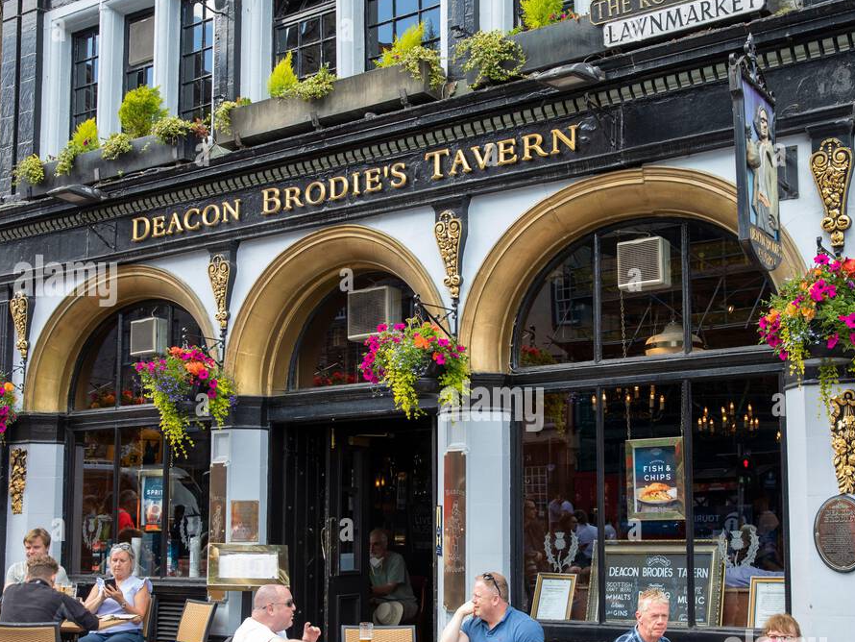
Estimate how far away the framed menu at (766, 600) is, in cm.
768.0
